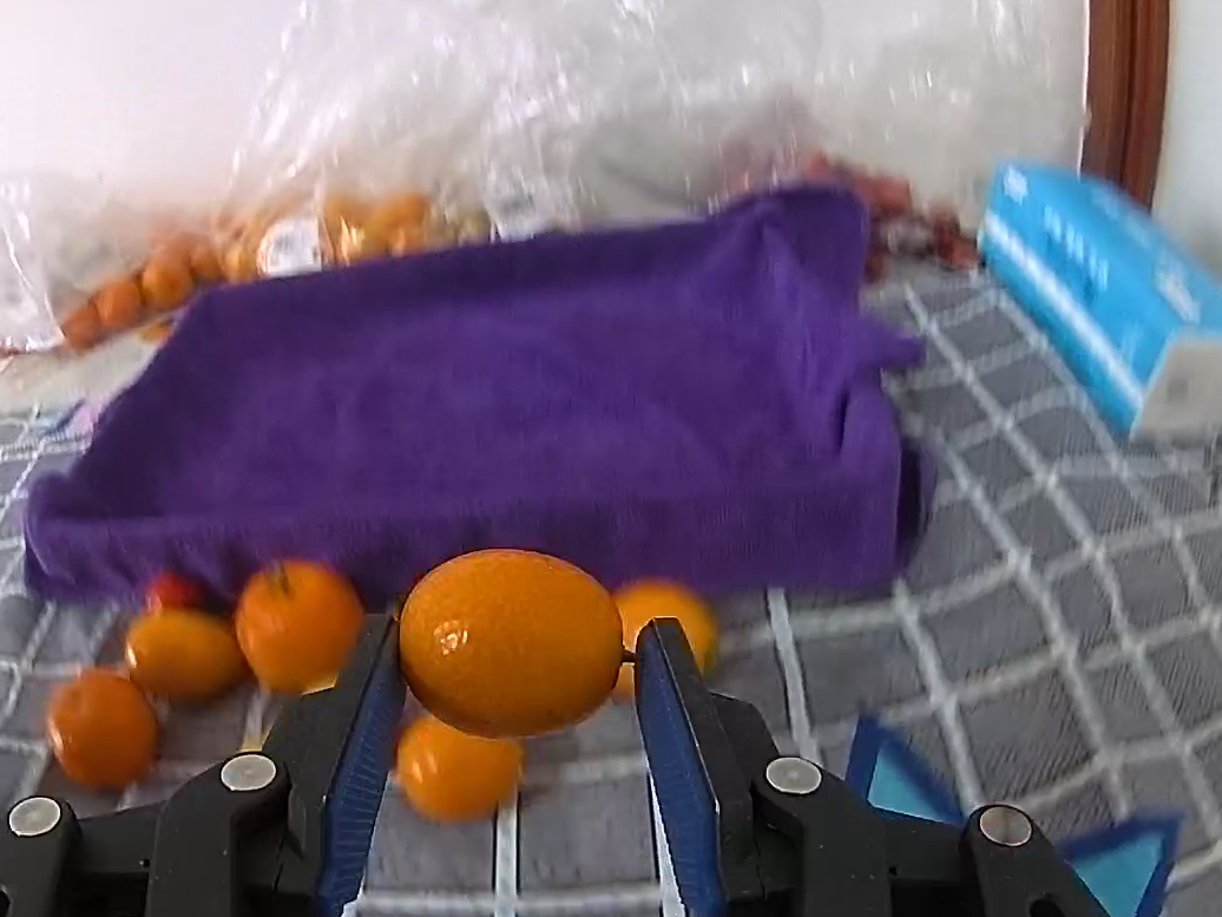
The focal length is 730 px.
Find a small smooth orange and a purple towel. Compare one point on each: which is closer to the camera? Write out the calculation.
Small smooth orange: pixel (510, 636), depth: about 10.2 cm
Purple towel: pixel (668, 401), depth: about 29.7 cm
Comparison: 10.2 < 29.7
Answer: small smooth orange
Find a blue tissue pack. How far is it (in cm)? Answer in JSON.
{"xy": [1132, 306], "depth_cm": 21.4}
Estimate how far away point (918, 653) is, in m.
0.190
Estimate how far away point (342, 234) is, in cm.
44.3
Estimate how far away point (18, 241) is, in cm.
36.4
